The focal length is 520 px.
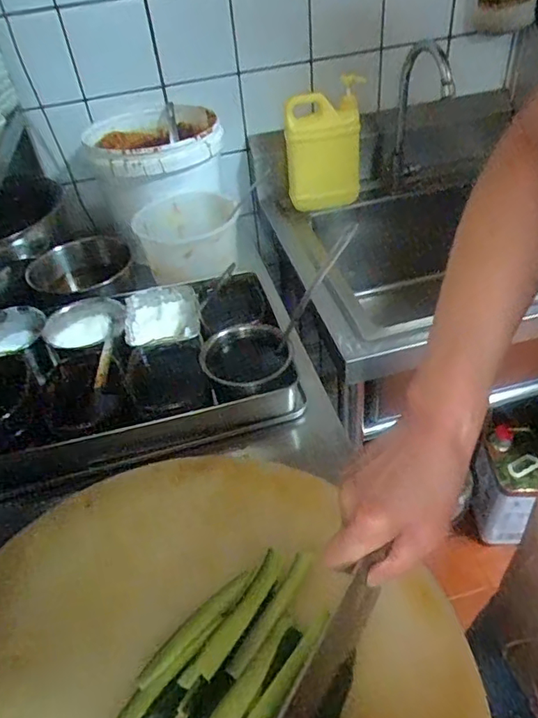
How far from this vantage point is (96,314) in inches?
30.72

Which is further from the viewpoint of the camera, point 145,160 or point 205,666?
point 145,160

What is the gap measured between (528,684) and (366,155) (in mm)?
934

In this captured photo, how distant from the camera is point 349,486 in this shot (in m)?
0.367

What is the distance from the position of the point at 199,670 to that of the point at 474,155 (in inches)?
45.20

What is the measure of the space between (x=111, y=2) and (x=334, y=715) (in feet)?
3.879

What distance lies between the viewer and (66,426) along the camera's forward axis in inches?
24.11

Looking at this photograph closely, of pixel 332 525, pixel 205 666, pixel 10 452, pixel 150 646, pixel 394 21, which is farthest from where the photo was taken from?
pixel 394 21

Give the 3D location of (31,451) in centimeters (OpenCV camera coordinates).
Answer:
(-27.3, 10.6, 59.7)

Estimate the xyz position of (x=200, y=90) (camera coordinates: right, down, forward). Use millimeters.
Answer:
(-135, -530, 1023)

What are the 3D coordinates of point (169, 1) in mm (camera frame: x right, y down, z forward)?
(-202, -728, 1058)

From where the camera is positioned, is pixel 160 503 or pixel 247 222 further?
pixel 247 222

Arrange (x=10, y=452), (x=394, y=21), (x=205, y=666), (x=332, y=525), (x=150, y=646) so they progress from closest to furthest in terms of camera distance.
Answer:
(x=205, y=666) < (x=150, y=646) < (x=332, y=525) < (x=10, y=452) < (x=394, y=21)

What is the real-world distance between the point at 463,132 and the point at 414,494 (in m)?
1.044

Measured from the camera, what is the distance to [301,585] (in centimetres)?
43.7

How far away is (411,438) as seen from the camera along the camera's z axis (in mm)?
364

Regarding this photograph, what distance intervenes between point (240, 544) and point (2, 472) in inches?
12.01

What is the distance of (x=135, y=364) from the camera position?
0.700 meters

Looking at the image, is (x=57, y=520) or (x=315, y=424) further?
(x=315, y=424)

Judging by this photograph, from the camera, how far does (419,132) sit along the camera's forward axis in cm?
111.9

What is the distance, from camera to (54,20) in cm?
106.8

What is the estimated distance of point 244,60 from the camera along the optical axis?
100.9 cm

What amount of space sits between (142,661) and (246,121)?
3.241ft
